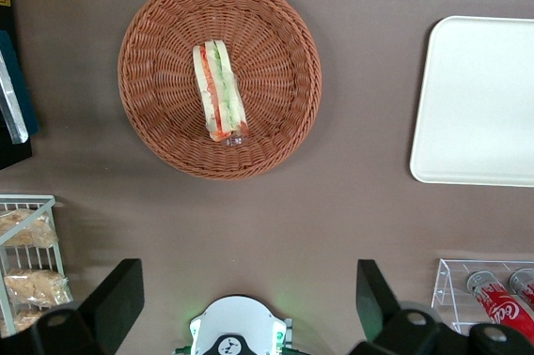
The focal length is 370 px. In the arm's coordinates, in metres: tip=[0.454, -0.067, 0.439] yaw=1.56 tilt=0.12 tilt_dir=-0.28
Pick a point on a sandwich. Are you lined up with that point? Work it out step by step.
Sandwich: at (219, 93)
Where the gripper would land: (279, 105)
Offset right in the picture ~ -0.077 m
Offset up in the picture ~ 0.031 m
Picture right, in the arm's axes = (cos(yaw), sin(yaw)) = (cos(1.56), sin(1.56)) = (0.011, 1.000)
Picture up, in the arm's axes = (-sin(yaw), cos(yaw)) = (-1.000, 0.011)
Move = offset right * picture right + offset up * picture up = -0.077 * (0.011, 1.000) + 0.031 * (-1.000, 0.011) = (-0.032, -0.077) m
Goal = tip + move = (0.454, -0.067) + (-0.032, -0.077) = (0.422, -0.144) m
Length of the move = sqrt((-0.032)**2 + (-0.077)**2) = 0.083 m
Lined up (within 0.02 m)? 0.083 >= 0.02, so no
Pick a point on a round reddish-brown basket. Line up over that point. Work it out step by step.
Round reddish-brown basket: at (277, 51)
Where the gripper would land: (279, 105)
Offset right in the picture ~ -0.001 m
Offset up in the picture ~ 0.083 m
Picture right, in the arm's axes = (cos(yaw), sin(yaw)) = (cos(1.56), sin(1.56)) = (0.011, 1.000)
Picture up, in the arm's axes = (-sin(yaw), cos(yaw)) = (-1.000, 0.011)
Move = offset right * picture right + offset up * picture up = -0.001 * (0.011, 1.000) + 0.083 * (-1.000, 0.011) = (-0.083, 0.000) m
Goal = tip + move = (0.454, -0.067) + (-0.083, 0.000) = (0.371, -0.067) m
Length of the move = sqrt((-0.083)**2 + 0.000**2) = 0.083 m
Lined up before moving (within 0.02 m)? 0.083 >= 0.02, so no
